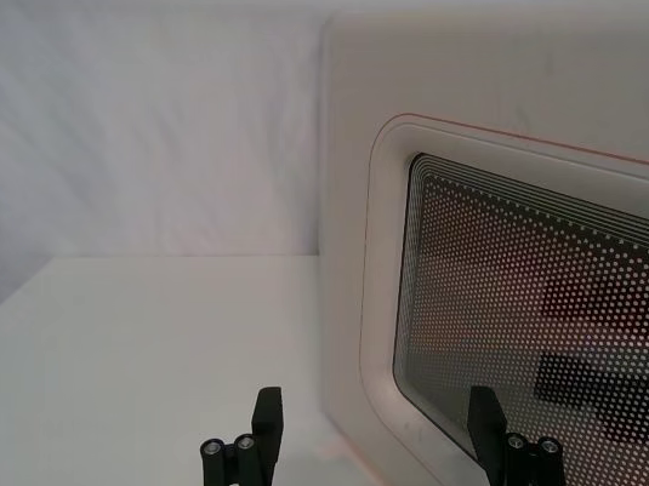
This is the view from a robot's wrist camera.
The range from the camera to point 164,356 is 394 millimeters.
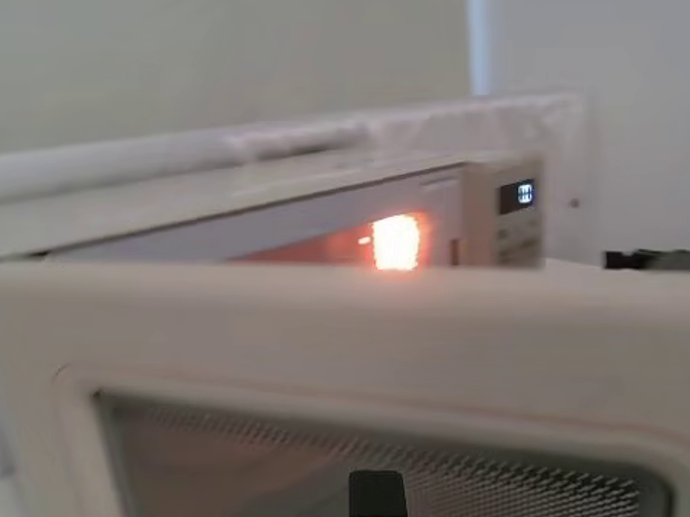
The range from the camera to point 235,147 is 639 millimeters.
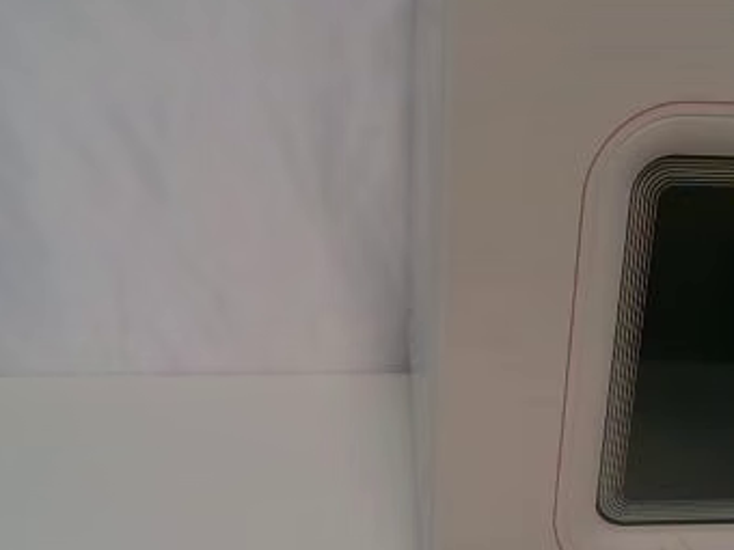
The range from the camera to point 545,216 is 239 millimeters.
